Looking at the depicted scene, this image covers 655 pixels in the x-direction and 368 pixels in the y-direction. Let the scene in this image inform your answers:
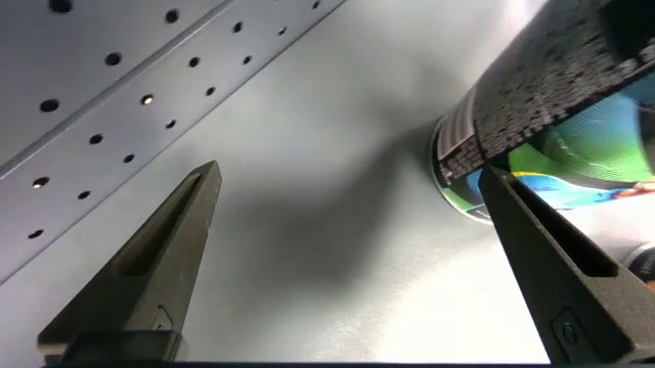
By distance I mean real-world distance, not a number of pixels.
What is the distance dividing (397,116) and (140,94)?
119 mm

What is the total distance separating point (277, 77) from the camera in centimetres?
18.0

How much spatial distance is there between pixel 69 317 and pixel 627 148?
0.13 meters

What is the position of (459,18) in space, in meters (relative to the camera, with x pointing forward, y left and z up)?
(0.190, -0.074, 0.098)

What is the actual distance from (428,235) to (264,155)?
0.09 meters

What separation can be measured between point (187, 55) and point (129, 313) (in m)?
0.11

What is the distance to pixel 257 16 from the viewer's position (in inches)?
5.86

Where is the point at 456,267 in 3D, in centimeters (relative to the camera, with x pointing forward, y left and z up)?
(15.8, -6.0, -3.7)

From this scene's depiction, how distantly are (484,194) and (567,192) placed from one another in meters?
0.03

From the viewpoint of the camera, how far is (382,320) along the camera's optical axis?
15.1 centimetres

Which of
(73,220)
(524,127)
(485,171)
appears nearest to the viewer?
(524,127)

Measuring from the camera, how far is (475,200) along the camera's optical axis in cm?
14.7

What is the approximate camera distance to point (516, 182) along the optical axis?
0.361ft

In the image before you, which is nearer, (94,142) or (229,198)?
(94,142)

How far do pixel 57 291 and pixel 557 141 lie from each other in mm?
203

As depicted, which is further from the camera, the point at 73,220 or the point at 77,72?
the point at 73,220

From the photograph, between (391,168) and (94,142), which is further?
(391,168)

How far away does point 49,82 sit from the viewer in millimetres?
105

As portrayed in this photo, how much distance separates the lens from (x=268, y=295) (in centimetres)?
15.2

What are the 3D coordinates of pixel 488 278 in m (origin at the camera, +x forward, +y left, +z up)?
(0.157, -0.075, -0.042)

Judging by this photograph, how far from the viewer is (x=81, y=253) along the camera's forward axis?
15.4 cm

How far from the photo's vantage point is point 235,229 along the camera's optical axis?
0.523 feet

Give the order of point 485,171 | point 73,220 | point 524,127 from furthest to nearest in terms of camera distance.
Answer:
point 73,220, point 485,171, point 524,127
